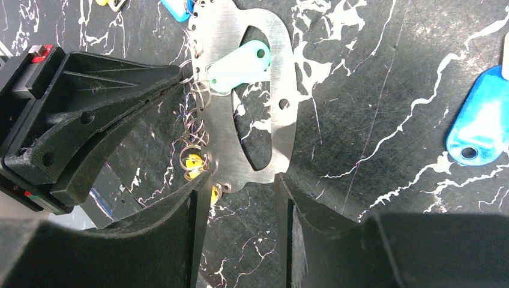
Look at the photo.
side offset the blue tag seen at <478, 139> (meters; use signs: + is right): 0.116
